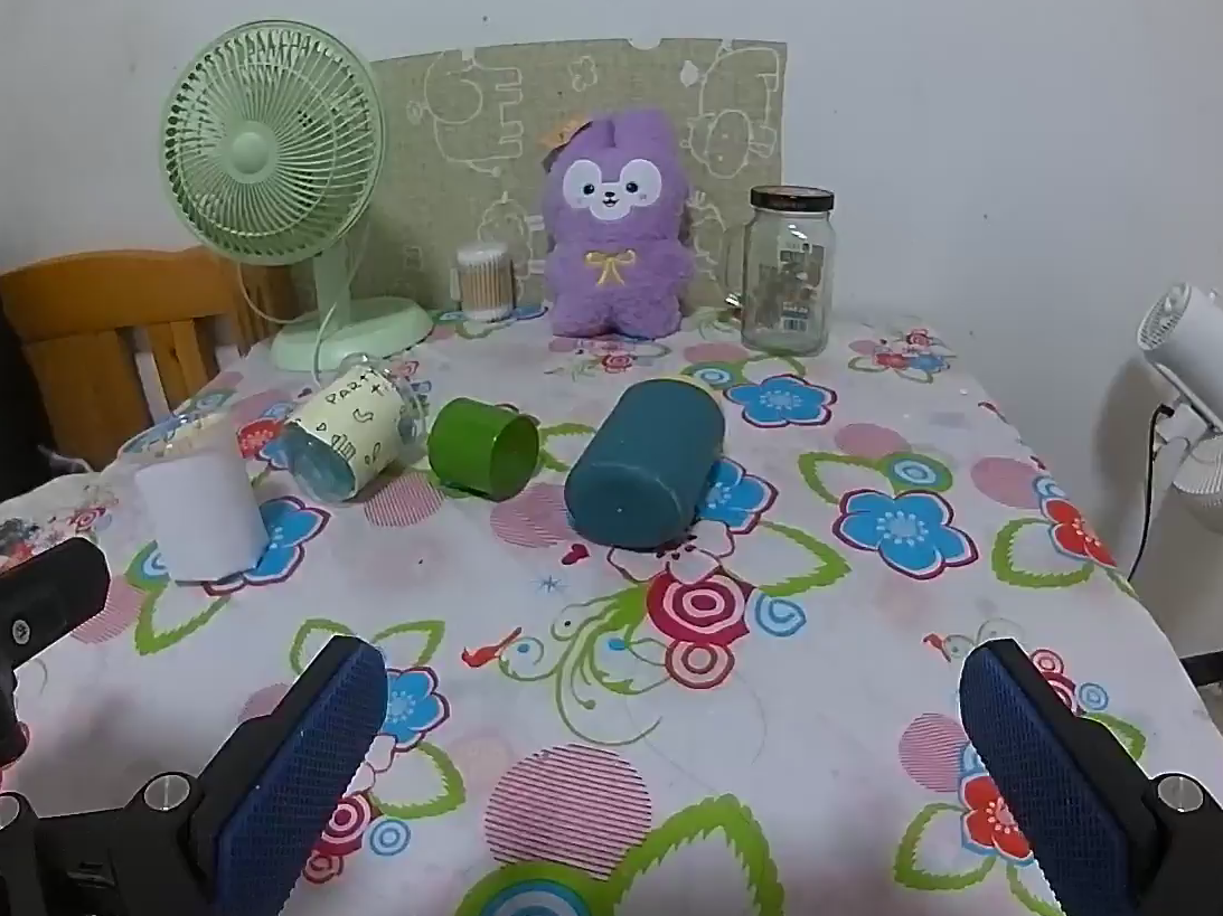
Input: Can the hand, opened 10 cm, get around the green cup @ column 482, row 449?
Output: Yes
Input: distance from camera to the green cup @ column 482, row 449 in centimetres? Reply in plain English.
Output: The depth at the green cup @ column 482, row 449 is 37.1 cm.
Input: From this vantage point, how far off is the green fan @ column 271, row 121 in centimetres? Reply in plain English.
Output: From the viewpoint of this photo, the green fan @ column 271, row 121 is 43.7 cm away.
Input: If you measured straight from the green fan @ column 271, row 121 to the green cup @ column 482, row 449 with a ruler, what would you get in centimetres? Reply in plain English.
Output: The Euclidean distance from the green fan @ column 271, row 121 to the green cup @ column 482, row 449 measures 34.5 cm.
